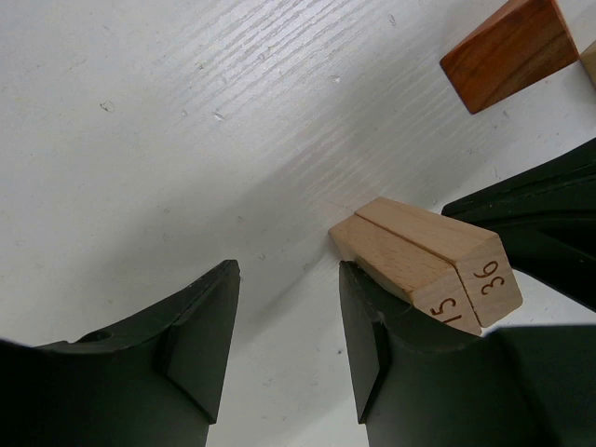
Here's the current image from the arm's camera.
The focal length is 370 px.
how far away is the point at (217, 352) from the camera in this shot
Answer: 0.115 metres.
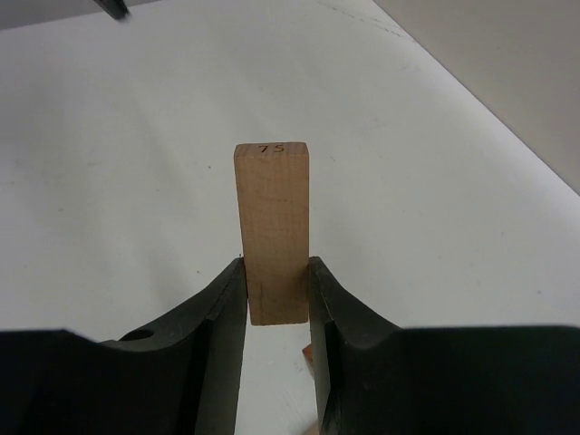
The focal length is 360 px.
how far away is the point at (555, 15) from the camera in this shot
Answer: 0.422 metres.
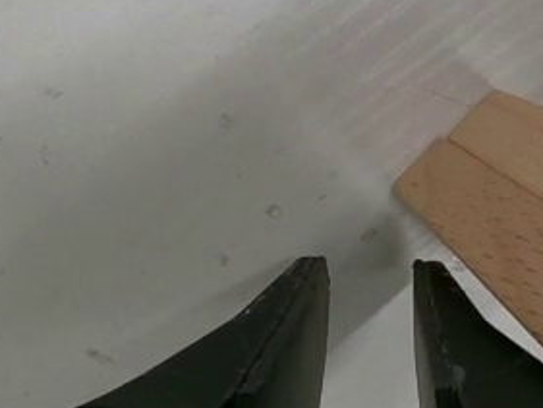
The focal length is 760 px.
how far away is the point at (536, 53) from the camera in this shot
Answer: 0.144 metres.
